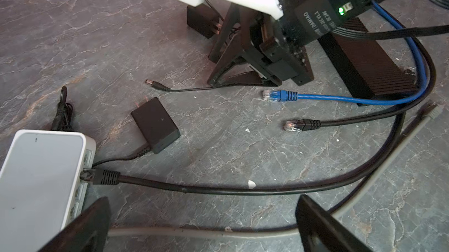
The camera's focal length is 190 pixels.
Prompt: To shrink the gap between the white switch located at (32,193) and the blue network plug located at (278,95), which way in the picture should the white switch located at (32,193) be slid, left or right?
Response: right

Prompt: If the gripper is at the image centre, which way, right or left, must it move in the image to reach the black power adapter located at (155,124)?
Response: left

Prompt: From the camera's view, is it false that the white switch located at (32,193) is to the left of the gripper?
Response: no

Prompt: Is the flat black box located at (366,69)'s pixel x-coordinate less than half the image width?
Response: no

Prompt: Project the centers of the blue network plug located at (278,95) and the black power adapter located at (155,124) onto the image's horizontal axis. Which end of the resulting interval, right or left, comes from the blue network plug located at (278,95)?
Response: right

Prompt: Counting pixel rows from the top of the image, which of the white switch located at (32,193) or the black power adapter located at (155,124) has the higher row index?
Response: the white switch

